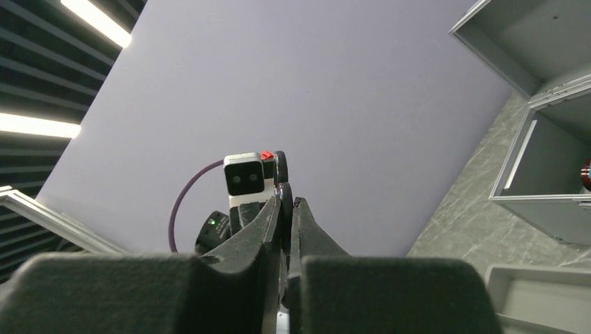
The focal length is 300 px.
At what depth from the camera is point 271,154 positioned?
1.124 ft

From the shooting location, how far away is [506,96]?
74.8 centimetres

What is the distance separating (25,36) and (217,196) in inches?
97.95

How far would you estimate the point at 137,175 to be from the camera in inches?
29.83

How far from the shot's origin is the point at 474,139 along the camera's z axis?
757 mm

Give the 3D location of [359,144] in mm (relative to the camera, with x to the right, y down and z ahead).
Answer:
(147, -53, 756)

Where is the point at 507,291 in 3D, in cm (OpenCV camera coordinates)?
(30.5, 18.7, 44.1)

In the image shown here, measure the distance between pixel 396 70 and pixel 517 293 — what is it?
52.8 centimetres

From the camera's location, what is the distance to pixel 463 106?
2.459 ft

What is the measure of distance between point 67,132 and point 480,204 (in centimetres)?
320.6

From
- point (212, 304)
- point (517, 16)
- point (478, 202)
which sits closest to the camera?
point (212, 304)

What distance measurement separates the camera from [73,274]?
3.2cm

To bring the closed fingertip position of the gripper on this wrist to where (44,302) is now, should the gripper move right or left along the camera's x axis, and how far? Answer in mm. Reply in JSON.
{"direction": "left", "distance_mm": 20}

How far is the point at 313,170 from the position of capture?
2.496 feet

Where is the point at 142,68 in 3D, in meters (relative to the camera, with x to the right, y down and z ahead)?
(-0.388, -0.238, 0.735)

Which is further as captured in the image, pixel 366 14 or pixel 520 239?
pixel 366 14

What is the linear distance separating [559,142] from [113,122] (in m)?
0.899

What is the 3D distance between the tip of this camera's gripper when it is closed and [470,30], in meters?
0.421

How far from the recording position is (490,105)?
750mm

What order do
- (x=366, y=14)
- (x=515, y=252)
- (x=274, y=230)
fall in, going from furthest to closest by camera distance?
(x=366, y=14) > (x=515, y=252) > (x=274, y=230)

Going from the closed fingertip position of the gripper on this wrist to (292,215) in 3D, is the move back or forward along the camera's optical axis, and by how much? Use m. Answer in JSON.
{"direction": "back", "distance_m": 0.032}

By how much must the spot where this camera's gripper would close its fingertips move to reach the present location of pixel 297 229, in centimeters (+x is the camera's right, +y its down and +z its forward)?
(0.5, 0.2, -5.0)

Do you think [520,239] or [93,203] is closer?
[520,239]

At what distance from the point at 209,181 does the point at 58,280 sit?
0.747 meters

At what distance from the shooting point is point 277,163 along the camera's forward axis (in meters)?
0.341

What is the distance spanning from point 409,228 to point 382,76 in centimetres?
39.0

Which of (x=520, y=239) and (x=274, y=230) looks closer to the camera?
(x=274, y=230)
